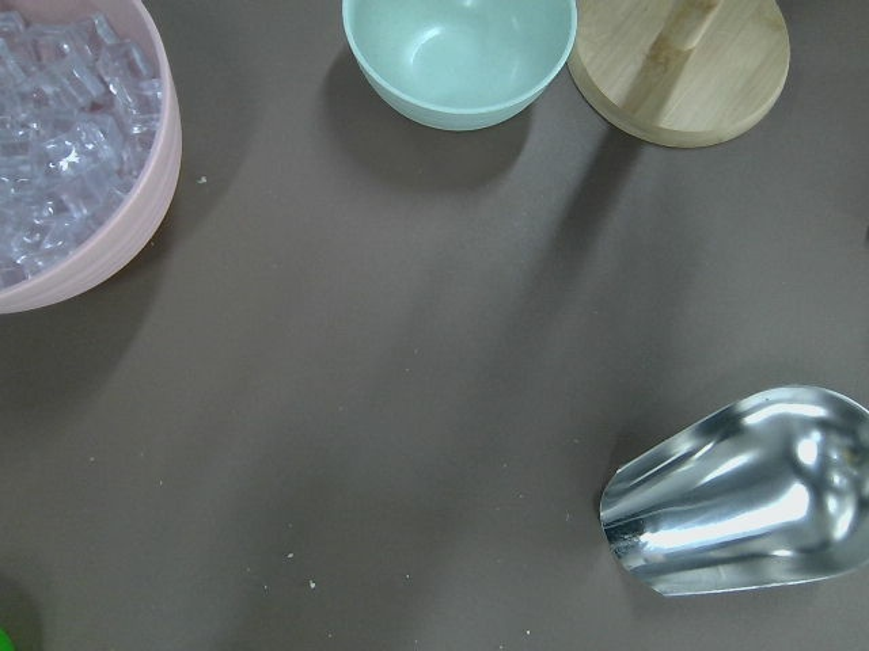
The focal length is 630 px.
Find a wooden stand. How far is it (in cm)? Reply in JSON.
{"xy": [683, 73], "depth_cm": 40.8}
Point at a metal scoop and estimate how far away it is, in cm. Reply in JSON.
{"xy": [750, 501], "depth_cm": 33.7}
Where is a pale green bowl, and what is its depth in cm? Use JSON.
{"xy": [456, 64], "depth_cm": 40.8}
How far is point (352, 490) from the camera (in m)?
0.350
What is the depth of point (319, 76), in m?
0.410
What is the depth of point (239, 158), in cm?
39.5
